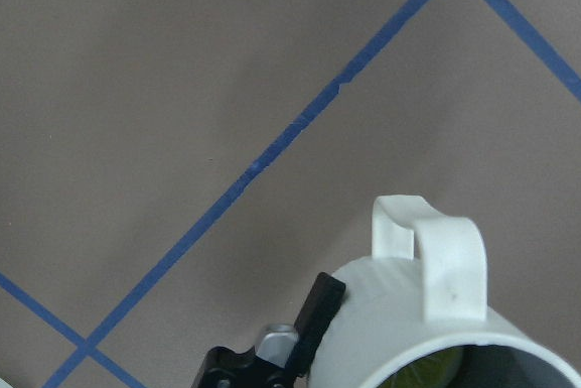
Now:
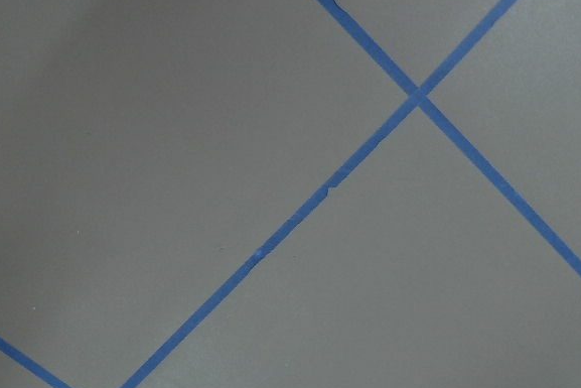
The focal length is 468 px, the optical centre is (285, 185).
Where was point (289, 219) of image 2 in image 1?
[291, 123]
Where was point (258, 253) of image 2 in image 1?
[254, 166]
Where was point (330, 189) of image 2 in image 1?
[342, 85]
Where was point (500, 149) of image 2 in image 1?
[570, 30]
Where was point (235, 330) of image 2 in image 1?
[230, 258]
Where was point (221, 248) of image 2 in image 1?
[210, 159]
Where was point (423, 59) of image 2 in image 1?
out of view
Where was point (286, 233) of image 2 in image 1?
[288, 141]
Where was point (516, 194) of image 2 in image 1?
out of view
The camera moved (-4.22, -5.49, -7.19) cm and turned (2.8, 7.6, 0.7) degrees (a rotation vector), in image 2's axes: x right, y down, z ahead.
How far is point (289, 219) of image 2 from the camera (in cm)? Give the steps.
Match in image 1: (291, 123)
Lens distortion: small
Corrected for the turn = (291, 123) rotated by (-2.8, -7.6, -0.7) degrees = (228, 146)
Parallax in y = 146 − 219 = -73 px
Pixels from centre = 146 − 185 = -39 px
Depth = (focal length × move down − pixels from centre × move ahead) ÷ parallax = (468 × (-5.49) − (-39) × (-7.19)) ÷ (-73) = (-2569.32 − 280.41) ÷ (-73) = -2849.73 ÷ (-73) = 39.0 cm
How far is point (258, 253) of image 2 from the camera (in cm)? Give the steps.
Match in image 1: (254, 166)
Lens distortion: small
Corrected for the turn = (254, 166) rotated by (-2.8, -7.6, -0.7) degrees = (191, 190)
Parallax in x = 191 − 258 = -67 px
Pixels from centre = 191 − 285 = -94 px
Depth = (focal length × move right − pixels from centre × move ahead) ÷ parallax = (468 × (-4.22) − (-94) × (-7.19)) ÷ (-67) = (-1974.96 − 675.86) ÷ (-67) = -2650.82 ÷ (-67) = 39.6 cm
